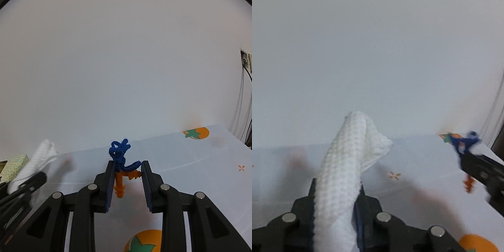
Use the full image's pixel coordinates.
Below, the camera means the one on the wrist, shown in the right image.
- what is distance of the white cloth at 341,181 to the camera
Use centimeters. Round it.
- The camera is 9 centimeters from the white cloth at 341,181.
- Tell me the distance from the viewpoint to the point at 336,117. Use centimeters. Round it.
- 28 centimeters.
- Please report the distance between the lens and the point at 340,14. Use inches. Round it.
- Approximately 8 inches.
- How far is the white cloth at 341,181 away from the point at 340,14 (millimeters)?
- Around 219 millimeters, point to point.
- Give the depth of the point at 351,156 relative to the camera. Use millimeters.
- 106 millimeters.
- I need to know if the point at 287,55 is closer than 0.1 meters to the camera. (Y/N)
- N.
